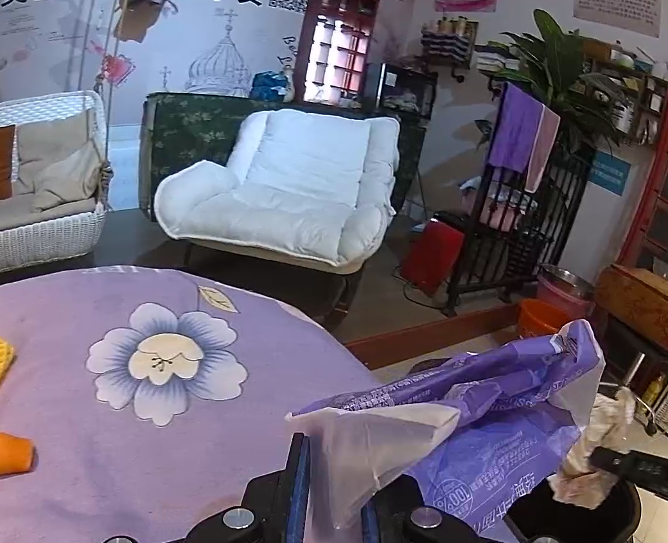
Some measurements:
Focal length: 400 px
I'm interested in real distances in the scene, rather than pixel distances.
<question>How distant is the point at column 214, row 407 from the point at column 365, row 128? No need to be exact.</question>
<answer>approx 1.8 m</answer>
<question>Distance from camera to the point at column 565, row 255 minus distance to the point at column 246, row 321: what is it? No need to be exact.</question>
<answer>It's 1.7 m farther away.</answer>
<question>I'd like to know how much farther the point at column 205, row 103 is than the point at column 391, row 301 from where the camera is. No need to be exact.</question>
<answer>The point at column 205, row 103 is farther by 0.3 m.</answer>
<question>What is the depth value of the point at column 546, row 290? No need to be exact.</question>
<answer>Approximately 1.8 m.</answer>
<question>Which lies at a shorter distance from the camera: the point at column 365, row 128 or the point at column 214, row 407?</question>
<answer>Pretty sure it's the point at column 214, row 407.</answer>
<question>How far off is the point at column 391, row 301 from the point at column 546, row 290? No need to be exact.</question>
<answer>Close to 0.8 m.</answer>
